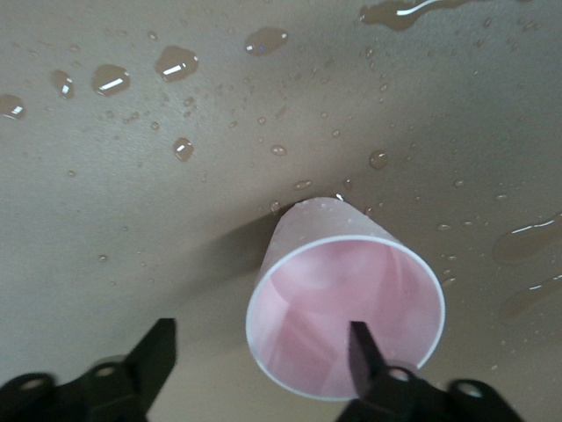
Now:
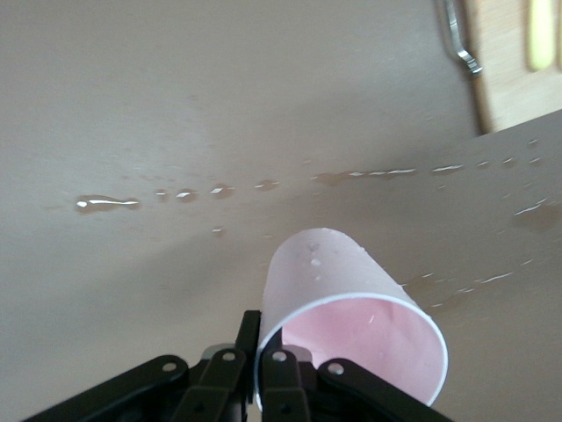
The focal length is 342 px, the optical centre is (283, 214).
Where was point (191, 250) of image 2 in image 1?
[140, 188]
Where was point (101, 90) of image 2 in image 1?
out of view
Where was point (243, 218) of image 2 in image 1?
[228, 117]
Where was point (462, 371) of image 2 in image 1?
out of view
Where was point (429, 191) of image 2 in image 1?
out of view
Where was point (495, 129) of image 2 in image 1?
out of view
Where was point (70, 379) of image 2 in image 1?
out of view
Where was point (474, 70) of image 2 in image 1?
out of view
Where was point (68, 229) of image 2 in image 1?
out of view
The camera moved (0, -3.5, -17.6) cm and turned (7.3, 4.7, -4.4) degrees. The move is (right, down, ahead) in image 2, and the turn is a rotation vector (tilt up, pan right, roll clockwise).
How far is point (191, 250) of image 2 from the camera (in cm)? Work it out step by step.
Match in image 1: (140, 188)
Lens distortion: small
Corrected for the turn = (140, 188) rotated by (-7.3, -4.7, 4.4) degrees = (107, 219)
Disparity in x = 107 − 191 = -84 px
Pixels from centre = 107 − 283 = -176 px
Depth = (focal length × move right − pixels from centre × move ahead) / disparity = (342 × 0 − (-176) × (-17.6)) / (-84) = (0 − 3097.6) / (-84) = -3097.6 / (-84) = 36.9 cm
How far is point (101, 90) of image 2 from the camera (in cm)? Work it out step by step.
Match in image 1: out of view, so can't triangulate
Depth ≈ 32.3 cm
